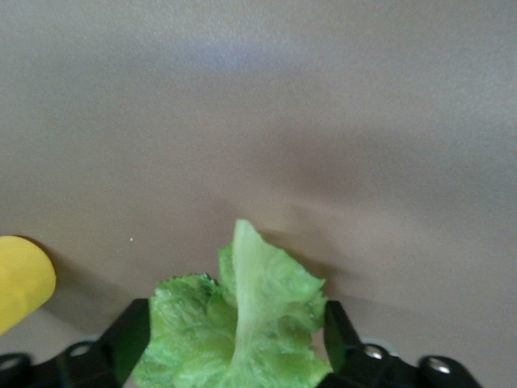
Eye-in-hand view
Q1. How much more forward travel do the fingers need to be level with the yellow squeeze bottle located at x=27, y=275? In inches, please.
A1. 0.3 in

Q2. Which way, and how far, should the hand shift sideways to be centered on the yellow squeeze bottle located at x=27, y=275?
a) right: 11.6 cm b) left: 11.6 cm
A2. b)

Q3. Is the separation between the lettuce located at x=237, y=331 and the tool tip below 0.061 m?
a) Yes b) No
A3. a)

